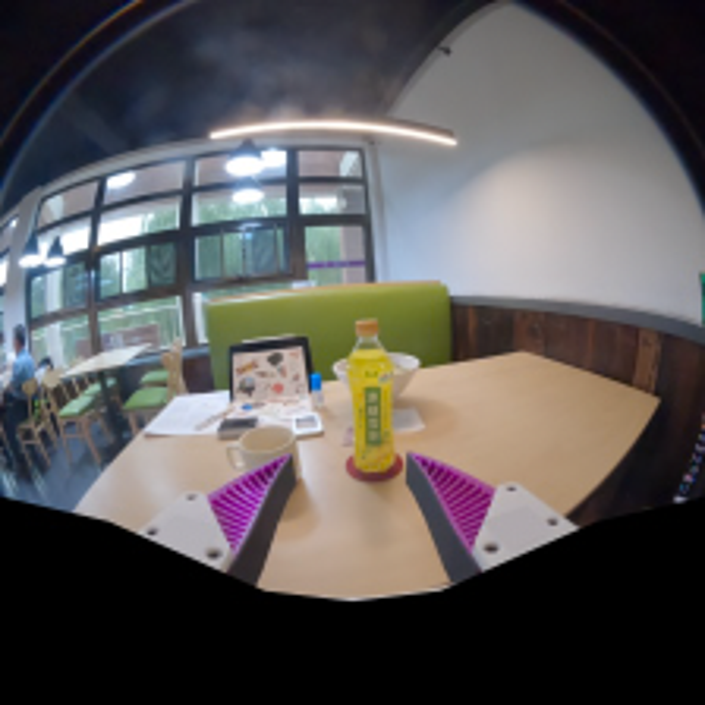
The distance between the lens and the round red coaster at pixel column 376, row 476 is 39.5 cm.
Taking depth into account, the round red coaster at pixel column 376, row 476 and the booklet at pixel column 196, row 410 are 57.4 cm apart.
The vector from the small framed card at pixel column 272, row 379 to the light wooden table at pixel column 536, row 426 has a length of 70.9 cm.
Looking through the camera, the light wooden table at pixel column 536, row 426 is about 46.7 cm away.
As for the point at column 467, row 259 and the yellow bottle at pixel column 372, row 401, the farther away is the point at column 467, row 259.
